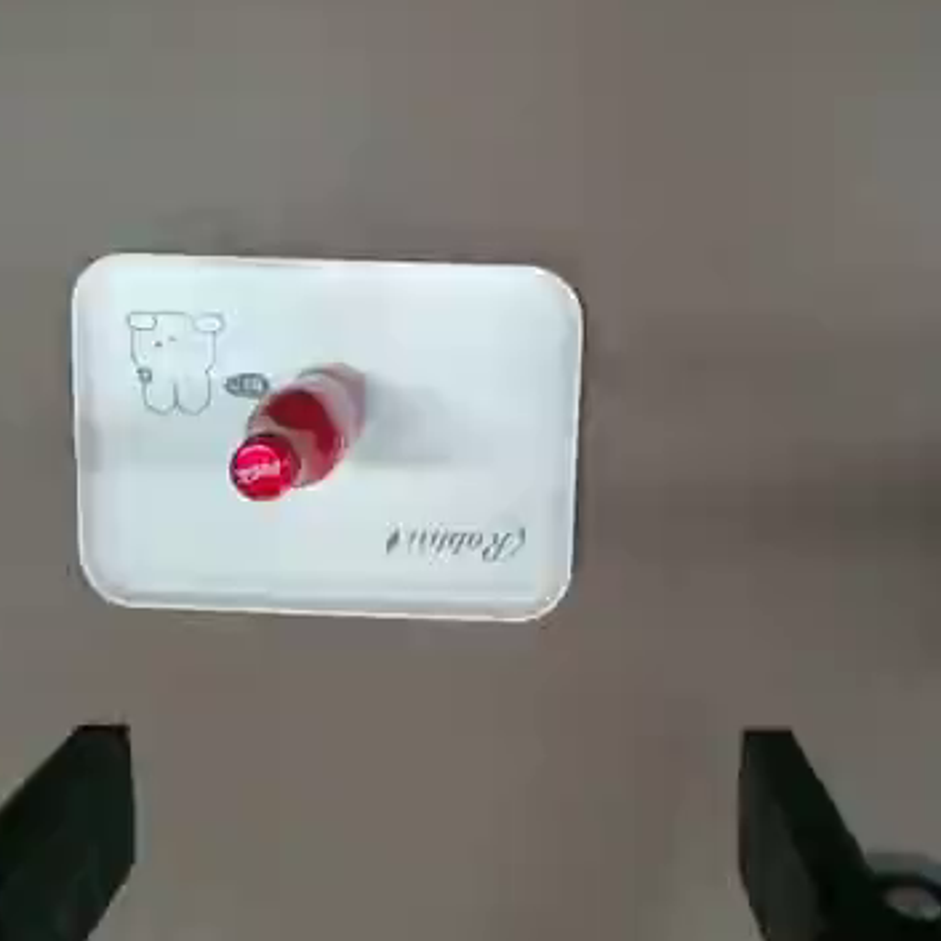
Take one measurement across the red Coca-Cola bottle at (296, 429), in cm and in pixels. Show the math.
Physical size ≈ 5.1 cm
Edges: (265, 398), (334, 468)
Size in the image = sqrt((334 - 265)^2 + (468 - 398)^2) = 98 px
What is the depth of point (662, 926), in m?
0.695
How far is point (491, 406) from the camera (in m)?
0.636
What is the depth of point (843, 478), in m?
0.645
